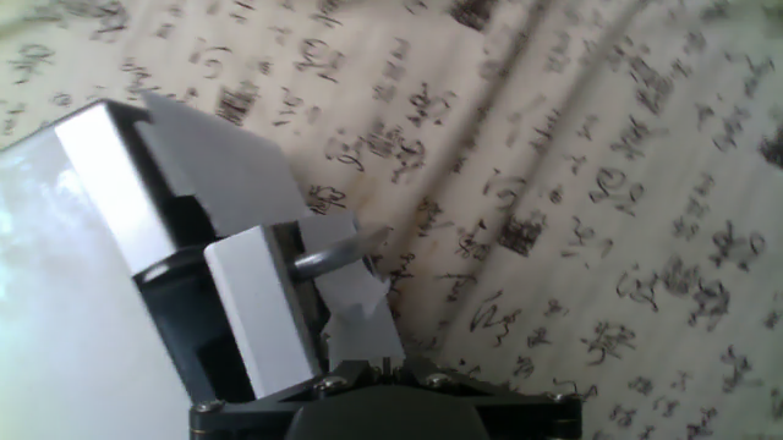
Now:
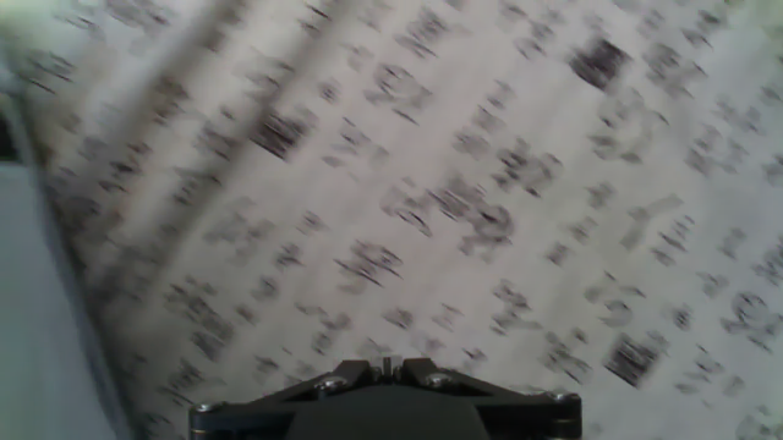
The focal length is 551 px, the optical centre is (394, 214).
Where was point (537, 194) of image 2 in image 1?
[747, 269]
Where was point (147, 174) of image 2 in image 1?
[417, 277]
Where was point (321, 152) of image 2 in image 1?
[556, 247]
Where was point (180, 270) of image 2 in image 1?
[453, 356]
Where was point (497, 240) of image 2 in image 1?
[715, 311]
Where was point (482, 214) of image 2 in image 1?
[703, 290]
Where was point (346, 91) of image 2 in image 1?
[571, 193]
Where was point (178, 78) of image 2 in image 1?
[432, 197]
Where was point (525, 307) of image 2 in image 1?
[746, 367]
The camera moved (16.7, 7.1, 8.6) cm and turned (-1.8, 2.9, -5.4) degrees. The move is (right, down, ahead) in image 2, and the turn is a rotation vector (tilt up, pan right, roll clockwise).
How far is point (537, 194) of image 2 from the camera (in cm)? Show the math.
Same point in image 1: (747, 269)
Lens distortion: small
Corrected for the turn = (747, 269) rotated by (1.8, -2.9, 5.4) degrees = (702, 281)
Shift in x = 702 - 537 = 165 px
Pixels from centre = 702 - 394 = 308 px
Depth = (focal length × move right - pixels from centre × move ahead) / shift = (551 × 16.7 - 308 × 8.6) / 165 = (9201.7 - 2648.8) / 165 = 6552.9 / 165 = 39.7 cm
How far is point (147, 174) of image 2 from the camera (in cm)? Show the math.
Same point in image 1: (417, 277)
Lens distortion: small
Corrected for the turn = (417, 277) rotated by (1.8, -2.9, 5.4) degrees = (384, 260)
Shift in x = 384 - 147 = 237 px
Pixels from centre = 384 - 394 = -10 px
Depth = (focal length × move right - pixels from centre × move ahead) / shift = (551 × 16.7 - (-10) × 8.6) / 237 = (9201.7 - (-86)) / 237 = 9287.7 / 237 = 39.2 cm
